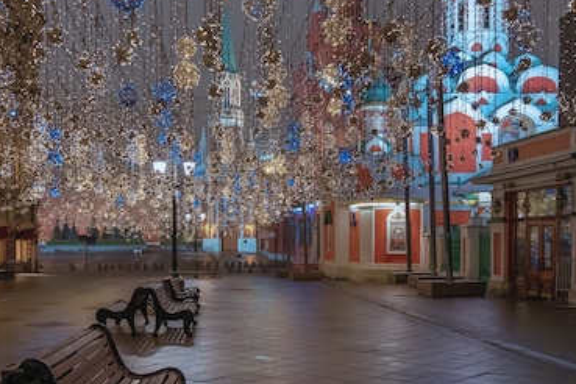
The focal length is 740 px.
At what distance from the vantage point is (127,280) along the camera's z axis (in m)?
35.4

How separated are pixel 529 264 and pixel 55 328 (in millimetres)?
15272

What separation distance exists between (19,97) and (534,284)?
642 inches

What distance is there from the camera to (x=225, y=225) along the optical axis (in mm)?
70080

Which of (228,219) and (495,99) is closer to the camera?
(495,99)

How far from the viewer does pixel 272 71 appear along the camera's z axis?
55.9 feet

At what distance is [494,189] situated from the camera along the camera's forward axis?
26.3 metres

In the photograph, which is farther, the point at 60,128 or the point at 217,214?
the point at 217,214

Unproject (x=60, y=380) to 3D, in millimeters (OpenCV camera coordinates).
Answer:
(-1765, 1455, 5701)

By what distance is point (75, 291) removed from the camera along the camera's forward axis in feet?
91.5

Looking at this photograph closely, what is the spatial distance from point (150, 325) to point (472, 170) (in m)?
31.8

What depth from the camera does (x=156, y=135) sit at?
78.4 feet

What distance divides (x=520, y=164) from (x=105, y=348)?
1892 centimetres

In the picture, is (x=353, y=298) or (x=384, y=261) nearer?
(x=353, y=298)

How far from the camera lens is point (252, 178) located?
3892 centimetres

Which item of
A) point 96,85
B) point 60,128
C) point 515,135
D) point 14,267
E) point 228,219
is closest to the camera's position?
point 96,85

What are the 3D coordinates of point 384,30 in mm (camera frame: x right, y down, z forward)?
(1265, -2119, 9739)

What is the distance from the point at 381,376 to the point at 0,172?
84.3ft

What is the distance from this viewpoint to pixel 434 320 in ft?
56.2

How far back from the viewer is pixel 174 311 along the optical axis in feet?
48.2

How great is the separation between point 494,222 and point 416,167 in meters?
13.8

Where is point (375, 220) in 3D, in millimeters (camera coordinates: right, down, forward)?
(4279, 1411, 36682)

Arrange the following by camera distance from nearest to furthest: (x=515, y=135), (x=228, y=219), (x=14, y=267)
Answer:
1. (x=515, y=135)
2. (x=14, y=267)
3. (x=228, y=219)
